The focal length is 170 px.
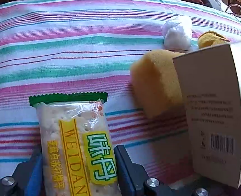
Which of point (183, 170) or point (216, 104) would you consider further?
point (183, 170)

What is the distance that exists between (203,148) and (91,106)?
9.1 centimetres

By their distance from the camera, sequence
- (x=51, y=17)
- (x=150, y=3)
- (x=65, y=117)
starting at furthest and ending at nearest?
1. (x=150, y=3)
2. (x=51, y=17)
3. (x=65, y=117)

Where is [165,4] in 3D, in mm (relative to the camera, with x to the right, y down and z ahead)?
(105, -192, 314)

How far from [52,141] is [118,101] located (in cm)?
7.4

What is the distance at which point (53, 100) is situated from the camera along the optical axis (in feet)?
0.382

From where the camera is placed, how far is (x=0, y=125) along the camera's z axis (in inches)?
4.54

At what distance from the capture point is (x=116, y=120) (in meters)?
0.144

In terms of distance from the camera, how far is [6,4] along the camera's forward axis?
22.2 centimetres

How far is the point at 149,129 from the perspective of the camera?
0.147 metres

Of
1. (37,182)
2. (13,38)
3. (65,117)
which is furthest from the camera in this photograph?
(13,38)

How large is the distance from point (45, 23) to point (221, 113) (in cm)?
22.6

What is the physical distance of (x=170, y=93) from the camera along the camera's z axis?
13.2 centimetres

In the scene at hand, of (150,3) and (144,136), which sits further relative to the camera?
(150,3)

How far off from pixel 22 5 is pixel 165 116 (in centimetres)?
26.9

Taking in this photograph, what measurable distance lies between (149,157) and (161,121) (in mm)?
37

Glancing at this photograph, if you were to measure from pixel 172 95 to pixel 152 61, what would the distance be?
0.112ft

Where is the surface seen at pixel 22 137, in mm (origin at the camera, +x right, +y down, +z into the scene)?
(-75, 31, 115)

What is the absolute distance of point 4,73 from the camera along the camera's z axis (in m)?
0.146

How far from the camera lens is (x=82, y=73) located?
165 mm

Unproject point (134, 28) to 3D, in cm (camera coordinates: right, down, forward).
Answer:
(2.3, -9.7, 22.9)

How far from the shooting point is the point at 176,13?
30.0 cm
